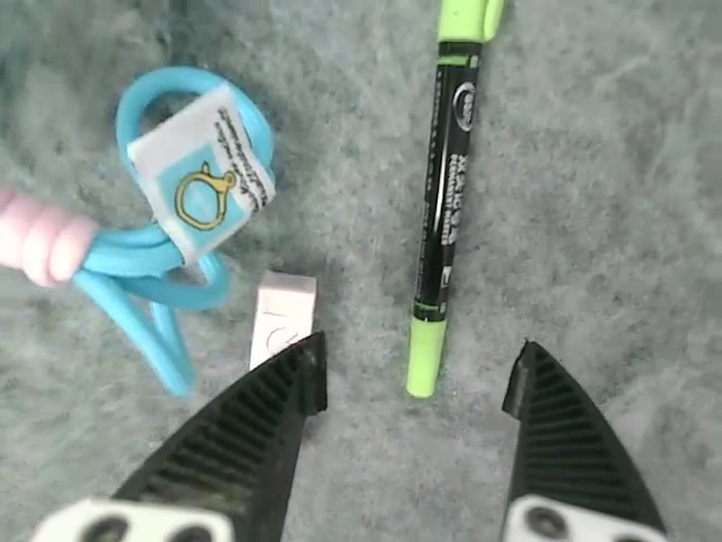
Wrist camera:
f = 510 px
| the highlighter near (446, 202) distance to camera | 13.8 centimetres |
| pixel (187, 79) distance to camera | 12.9 centimetres |
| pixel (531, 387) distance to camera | 11.0 centimetres |
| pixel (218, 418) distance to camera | 9.7 centimetres |
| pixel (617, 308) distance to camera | 15.5 centimetres |
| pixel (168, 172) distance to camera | 10.2 centimetres |
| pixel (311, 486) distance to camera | 17.1 centimetres |
